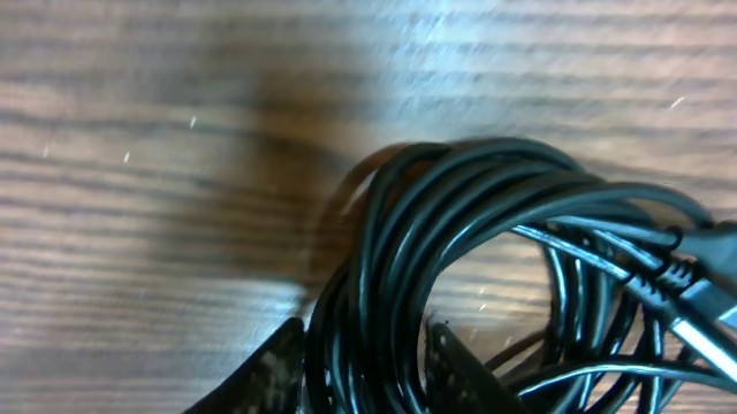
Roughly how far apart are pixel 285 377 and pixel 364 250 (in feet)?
0.12

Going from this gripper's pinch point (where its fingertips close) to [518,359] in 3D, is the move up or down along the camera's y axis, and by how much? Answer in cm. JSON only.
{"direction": "down", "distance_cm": 1.9}

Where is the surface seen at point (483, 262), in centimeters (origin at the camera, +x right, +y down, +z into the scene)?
(3.6, 1.8, 12.0)

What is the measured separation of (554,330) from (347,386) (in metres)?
0.07

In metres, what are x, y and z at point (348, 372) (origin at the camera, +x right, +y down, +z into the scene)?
(-0.006, 0.044, 0.100)

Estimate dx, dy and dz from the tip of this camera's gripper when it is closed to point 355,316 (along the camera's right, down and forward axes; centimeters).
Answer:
(-0.3, -0.6, 0.0)

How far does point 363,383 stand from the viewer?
0.320 ft

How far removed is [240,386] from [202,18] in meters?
0.09

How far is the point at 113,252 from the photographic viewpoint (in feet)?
0.35

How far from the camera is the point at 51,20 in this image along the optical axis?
9.1 centimetres

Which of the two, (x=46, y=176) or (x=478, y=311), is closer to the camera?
(x=46, y=176)

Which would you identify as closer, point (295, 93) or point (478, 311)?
point (295, 93)

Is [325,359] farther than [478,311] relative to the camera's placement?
No

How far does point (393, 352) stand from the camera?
0.10 m

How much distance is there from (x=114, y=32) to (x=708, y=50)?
0.17 meters

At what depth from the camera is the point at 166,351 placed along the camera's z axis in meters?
0.12

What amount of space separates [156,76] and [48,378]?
0.10m

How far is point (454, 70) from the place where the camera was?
0.10 meters

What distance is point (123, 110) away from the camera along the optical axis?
98 mm

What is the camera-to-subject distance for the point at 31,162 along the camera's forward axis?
0.324 feet

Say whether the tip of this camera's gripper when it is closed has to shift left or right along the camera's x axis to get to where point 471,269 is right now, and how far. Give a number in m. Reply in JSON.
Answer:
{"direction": "right", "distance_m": 0.034}

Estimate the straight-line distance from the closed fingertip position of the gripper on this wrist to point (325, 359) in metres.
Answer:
0.02

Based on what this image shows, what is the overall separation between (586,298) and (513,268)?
2.4 centimetres

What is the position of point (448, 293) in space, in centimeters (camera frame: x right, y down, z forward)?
(2.6, 2.8, 12.1)

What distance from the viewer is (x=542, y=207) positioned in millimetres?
94
